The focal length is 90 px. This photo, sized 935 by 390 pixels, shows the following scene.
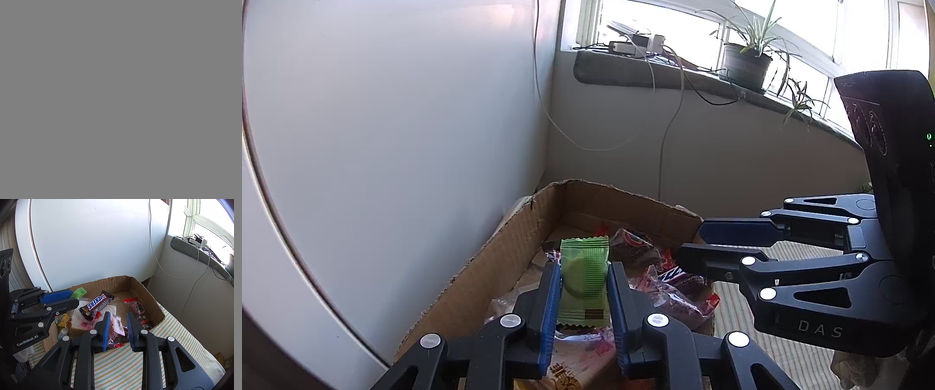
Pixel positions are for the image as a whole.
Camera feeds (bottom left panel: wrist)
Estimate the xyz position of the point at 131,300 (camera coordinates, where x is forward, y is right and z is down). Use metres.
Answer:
(0.246, 0.039, 0.024)

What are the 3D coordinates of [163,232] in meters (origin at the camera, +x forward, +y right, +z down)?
(0.386, 0.265, -0.340)

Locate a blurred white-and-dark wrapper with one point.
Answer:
[118,324]

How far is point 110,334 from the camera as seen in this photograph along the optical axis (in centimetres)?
13.7

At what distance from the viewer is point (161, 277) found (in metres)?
0.574

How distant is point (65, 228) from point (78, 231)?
0.037 meters

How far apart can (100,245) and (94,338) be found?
251 millimetres

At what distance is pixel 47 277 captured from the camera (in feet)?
0.623

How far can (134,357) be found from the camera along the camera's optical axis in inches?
6.26

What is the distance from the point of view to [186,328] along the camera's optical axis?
0.484 metres

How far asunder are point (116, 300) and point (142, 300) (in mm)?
76

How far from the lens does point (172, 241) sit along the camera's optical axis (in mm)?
397

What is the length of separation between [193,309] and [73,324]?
0.642 metres

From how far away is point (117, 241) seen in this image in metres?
0.273

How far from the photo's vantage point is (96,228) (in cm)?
20.0

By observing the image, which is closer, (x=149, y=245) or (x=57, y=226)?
(x=57, y=226)

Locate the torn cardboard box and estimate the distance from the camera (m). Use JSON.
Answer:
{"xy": [146, 293], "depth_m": 0.223}

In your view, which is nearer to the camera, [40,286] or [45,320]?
[45,320]
